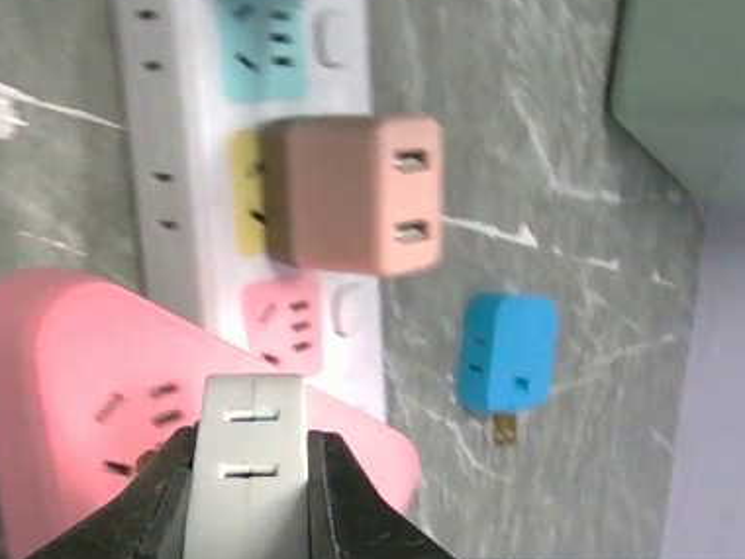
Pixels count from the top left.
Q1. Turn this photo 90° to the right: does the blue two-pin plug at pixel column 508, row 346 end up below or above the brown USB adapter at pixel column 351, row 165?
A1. Below.

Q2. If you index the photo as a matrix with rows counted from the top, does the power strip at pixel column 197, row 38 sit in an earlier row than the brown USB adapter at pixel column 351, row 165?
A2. Yes.

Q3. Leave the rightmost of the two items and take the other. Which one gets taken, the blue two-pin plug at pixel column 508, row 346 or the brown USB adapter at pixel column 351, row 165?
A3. The brown USB adapter.

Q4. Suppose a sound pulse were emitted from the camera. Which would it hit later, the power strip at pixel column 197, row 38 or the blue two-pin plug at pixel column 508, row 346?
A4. The blue two-pin plug.

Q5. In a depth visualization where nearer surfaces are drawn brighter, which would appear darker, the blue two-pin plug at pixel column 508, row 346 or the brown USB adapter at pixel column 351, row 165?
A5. The blue two-pin plug.

